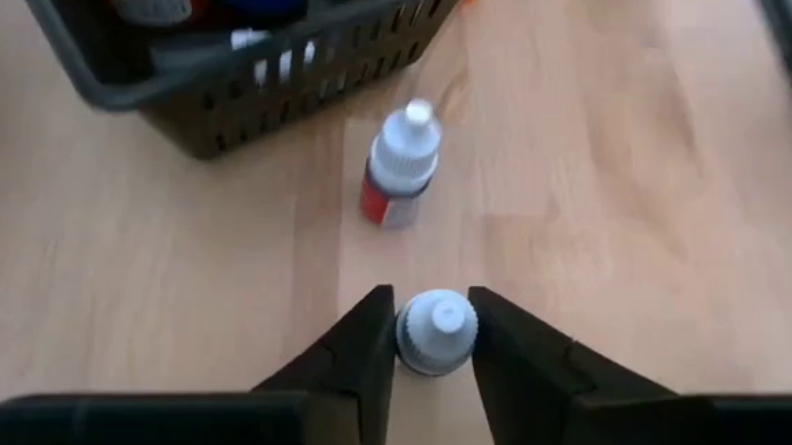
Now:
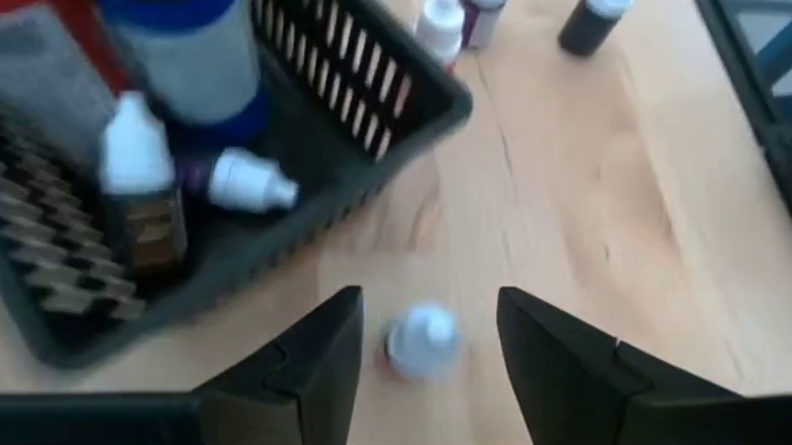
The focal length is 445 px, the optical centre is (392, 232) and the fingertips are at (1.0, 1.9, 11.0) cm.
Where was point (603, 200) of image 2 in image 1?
[628, 101]
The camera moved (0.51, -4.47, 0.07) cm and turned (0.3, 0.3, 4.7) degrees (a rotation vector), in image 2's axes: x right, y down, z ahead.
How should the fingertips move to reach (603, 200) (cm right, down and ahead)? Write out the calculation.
Match in image 1: (628, 101)
Lens distortion: small
With the camera's turn undone = (628, 101) rotated by (-0.3, -0.3, -4.7) degrees = (613, 85)
Parallax in y = 85 - 200 = -115 px
Pixels from centre = 85 - 232 = -147 px
Depth = (focal length · move down - pixels from centre · move ahead) / parallax = (445 · (-4.47) - (-147) · 0.07) / (-115) = (-1989.15 - (-10.29)) / (-115) = -1978.86 / (-115) = 17.2 cm
Right of the camera = (x - centre x) · depth / focal length = (603 - 392) · 17.2 / 445 = 8.2 cm
Down from the camera = (y - centre y) · depth / focal length = (200 - 232) · 17.2 / 445 = -1.2 cm
From the fingertips = (right, down, depth) - fingertips = (8.2, -1.2, 17.2) - (1.0, 1.9, 11.0) = (7.2, -3.1, 6.2) cm
Between the fingers? no
